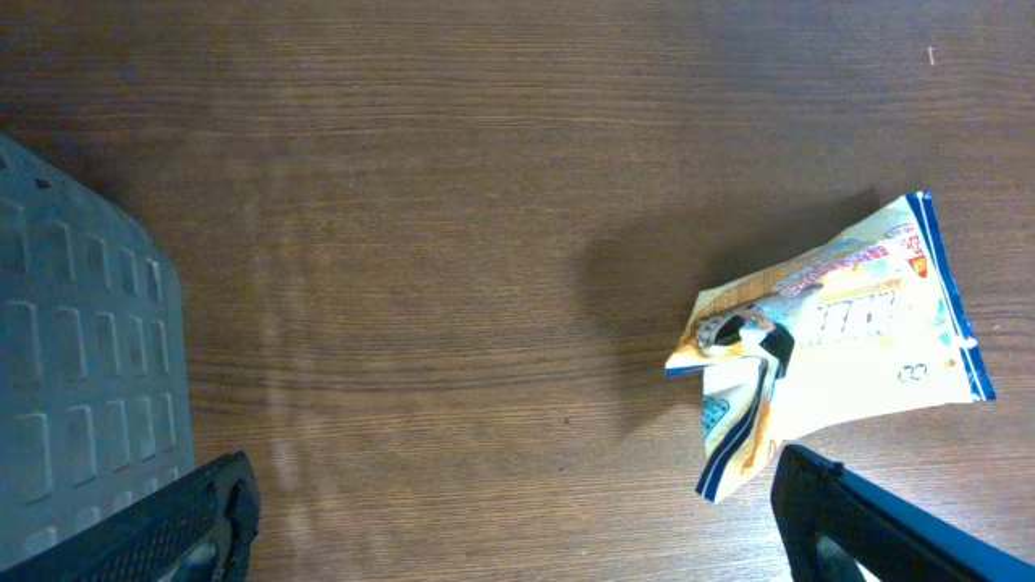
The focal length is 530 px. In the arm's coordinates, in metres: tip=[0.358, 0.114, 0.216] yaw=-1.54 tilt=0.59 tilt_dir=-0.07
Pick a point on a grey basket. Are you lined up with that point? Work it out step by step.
Grey basket: pixel (94, 406)
Where the gripper would land: (493, 397)
Offset right in the image: about -0.166 m
Offset up in the image: about 0.002 m
Image right, in the arm's axes = (cos(yaw), sin(yaw)) = (cos(-1.54), sin(-1.54)) = (0.031, -1.000)
Image up, in the arm's axes = (-sin(yaw), cos(yaw)) = (1.000, 0.031)
Move = offset right * image right + offset up * image up = -0.166 * (0.031, -1.000) + 0.002 * (1.000, 0.031) = (-0.003, 0.166) m
Goal = tip + move = (0.358, 0.114) + (-0.003, 0.166) = (0.355, 0.280) m
Length of the move = sqrt((-0.003)^2 + 0.166^2) = 0.166 m
Lined up (within 0.02 m)? 0.166 >= 0.02, so no
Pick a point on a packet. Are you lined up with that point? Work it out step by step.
Packet: pixel (832, 341)
Where the gripper would land: (493, 397)
Offset right in the image: about 0.190 m
Offset up in the image: about 0.033 m
Image right, in the arm's axes = (cos(yaw), sin(yaw)) = (cos(-1.54), sin(-1.54)) = (0.031, -1.000)
Image up, in the arm's axes = (-sin(yaw), cos(yaw)) = (1.000, 0.031)
Move = offset right * image right + offset up * image up = 0.190 * (0.031, -1.000) + 0.033 * (1.000, 0.031) = (0.039, -0.189) m
Goal = tip + move = (0.358, 0.114) + (0.039, -0.189) = (0.397, -0.075) m
Length of the move = sqrt(0.039^2 + (-0.189)^2) = 0.193 m
Lined up (within 0.02 m)? 0.193 >= 0.02, so no
